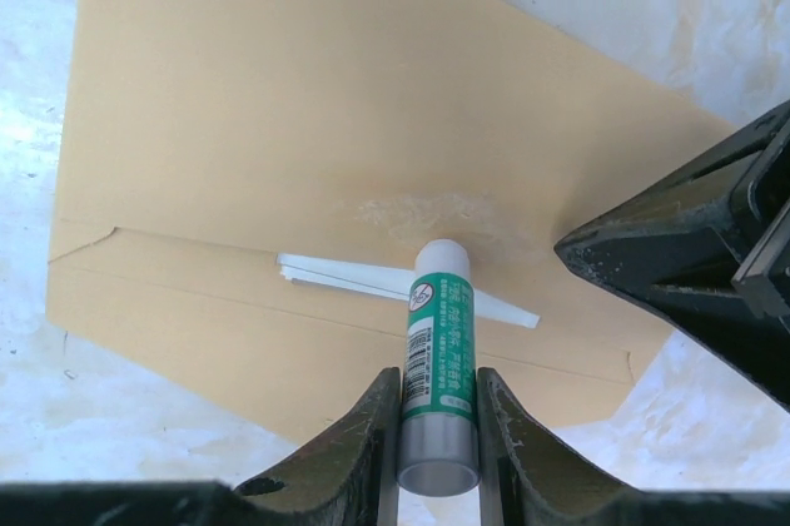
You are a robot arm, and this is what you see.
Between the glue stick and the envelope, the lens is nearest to the glue stick.
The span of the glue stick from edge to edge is 17 mm.
